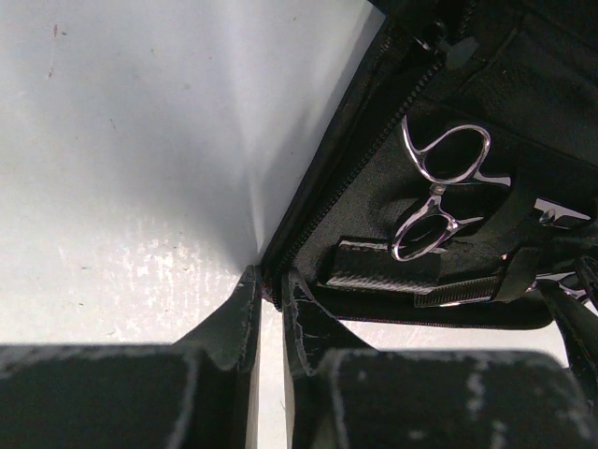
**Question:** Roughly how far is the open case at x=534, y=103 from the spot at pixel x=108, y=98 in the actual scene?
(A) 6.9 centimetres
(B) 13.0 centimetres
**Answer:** (B)

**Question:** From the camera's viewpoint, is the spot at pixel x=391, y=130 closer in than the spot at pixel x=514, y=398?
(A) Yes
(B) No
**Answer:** (B)

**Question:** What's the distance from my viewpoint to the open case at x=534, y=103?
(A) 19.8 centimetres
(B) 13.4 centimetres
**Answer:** (B)

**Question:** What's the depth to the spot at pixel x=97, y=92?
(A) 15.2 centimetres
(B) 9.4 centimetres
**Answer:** (B)

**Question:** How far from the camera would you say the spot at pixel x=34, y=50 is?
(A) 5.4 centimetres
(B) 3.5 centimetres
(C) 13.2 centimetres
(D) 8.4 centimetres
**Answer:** (D)

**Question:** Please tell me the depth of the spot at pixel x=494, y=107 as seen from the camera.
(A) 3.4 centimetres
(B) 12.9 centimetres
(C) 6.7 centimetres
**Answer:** (B)

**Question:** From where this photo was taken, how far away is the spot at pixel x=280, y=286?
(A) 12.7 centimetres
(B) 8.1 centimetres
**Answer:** (A)

